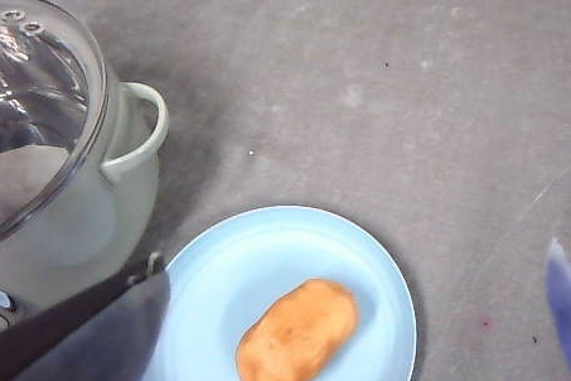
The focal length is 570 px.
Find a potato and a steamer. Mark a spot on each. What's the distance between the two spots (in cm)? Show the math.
Potato: at (296, 339), depth ≈ 37.4 cm
Steamer: at (86, 212), depth ≈ 37.9 cm
Difference across the image ≈ 16.3 cm
Depth difference = 37.9 - 37.4 = 0.5 cm
Straight-line distance = √(difference across the image² + depth difference²) = √(16.3² + 0.5²) = 16.3 cm
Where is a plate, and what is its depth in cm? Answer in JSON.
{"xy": [212, 289], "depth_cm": 44.4}
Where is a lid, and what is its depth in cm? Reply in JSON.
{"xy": [9, 110], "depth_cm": 46.7}
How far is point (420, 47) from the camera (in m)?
0.590
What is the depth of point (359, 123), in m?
0.538
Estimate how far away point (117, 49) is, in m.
0.583
